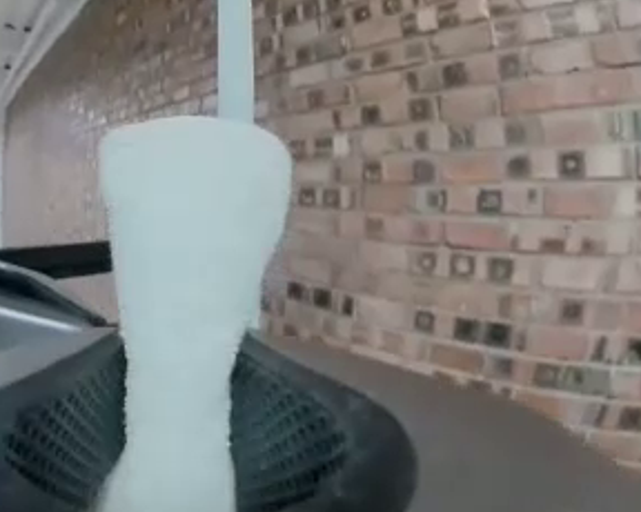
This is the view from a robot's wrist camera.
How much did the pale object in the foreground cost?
I can't tell from the photo what it cost.

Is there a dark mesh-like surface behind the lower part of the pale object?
Yes, there is a dark mesh-like surface behind it.

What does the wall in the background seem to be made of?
Bricks

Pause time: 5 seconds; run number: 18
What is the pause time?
5 seconds

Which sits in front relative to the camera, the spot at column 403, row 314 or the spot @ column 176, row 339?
The spot @ column 176, row 339.

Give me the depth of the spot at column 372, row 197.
That's 76.4 cm.

